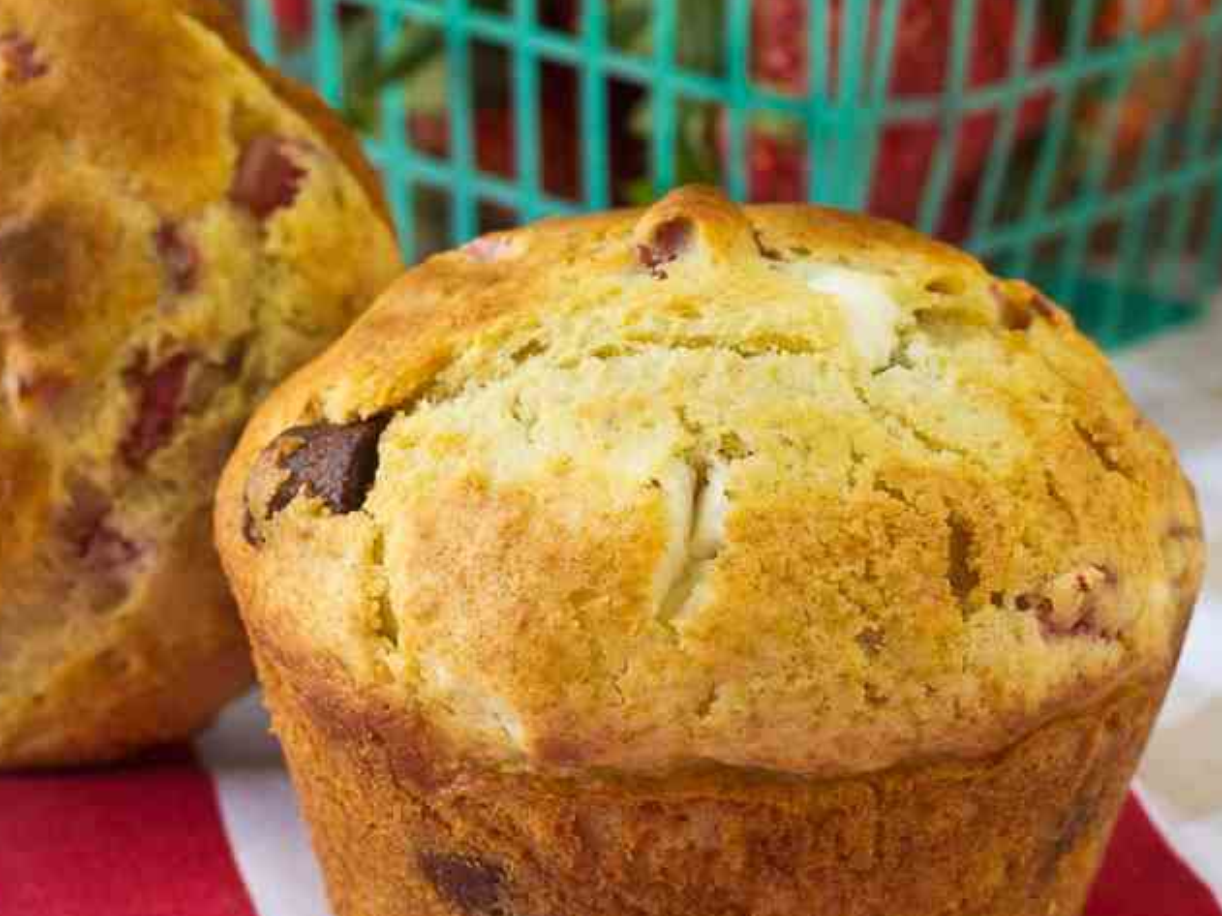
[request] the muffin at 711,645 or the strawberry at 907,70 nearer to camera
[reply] muffin
